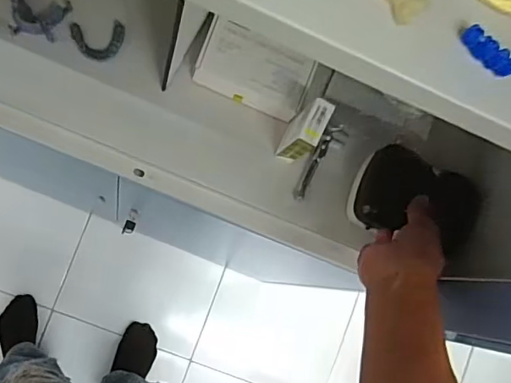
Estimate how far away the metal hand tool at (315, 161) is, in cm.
65.9
